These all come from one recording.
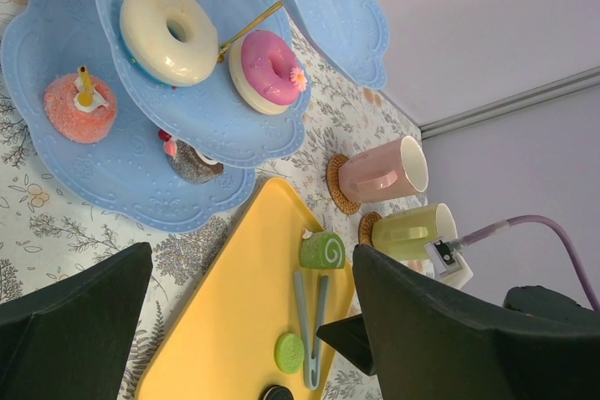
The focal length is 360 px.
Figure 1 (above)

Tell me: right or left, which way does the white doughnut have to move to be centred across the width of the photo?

Right.

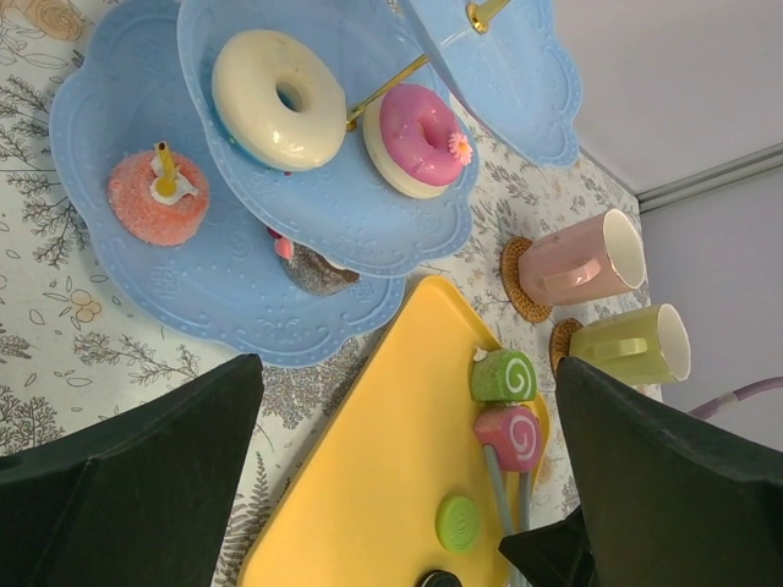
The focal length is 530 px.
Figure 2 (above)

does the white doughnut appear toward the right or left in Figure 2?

Left.

